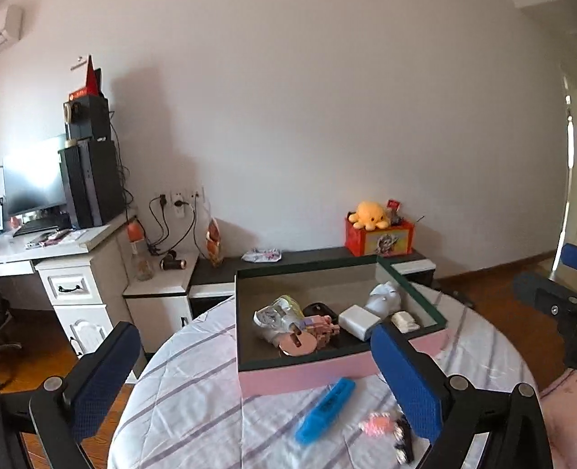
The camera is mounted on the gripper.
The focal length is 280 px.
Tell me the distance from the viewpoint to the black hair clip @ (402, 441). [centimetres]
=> Its depth is about 21.2 cm.
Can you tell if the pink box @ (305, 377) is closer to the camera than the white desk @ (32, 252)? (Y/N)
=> Y
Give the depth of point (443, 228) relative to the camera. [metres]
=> It's about 1.622 m away.
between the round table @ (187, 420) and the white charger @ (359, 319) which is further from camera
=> The white charger is further away.
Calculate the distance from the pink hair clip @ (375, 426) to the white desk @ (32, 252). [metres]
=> Estimated: 1.202 m.
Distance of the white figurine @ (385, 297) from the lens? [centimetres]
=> Somewhere near 39.6 cm.
